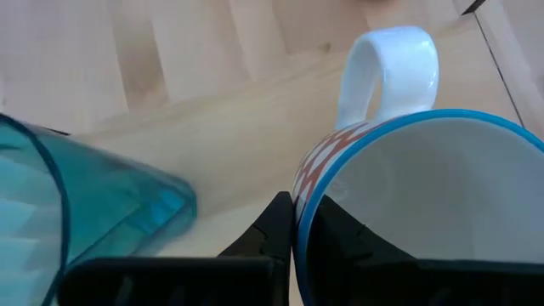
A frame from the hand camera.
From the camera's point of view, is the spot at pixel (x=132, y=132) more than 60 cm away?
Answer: no
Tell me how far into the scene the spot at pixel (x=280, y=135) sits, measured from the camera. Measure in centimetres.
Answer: roughly 25.1 cm
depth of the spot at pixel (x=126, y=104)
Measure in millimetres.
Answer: roughly 311 mm
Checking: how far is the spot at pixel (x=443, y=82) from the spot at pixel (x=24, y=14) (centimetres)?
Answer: roughly 48.2 cm
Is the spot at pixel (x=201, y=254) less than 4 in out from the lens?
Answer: no
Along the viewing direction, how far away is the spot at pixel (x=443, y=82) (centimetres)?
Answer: roughly 24.8 cm
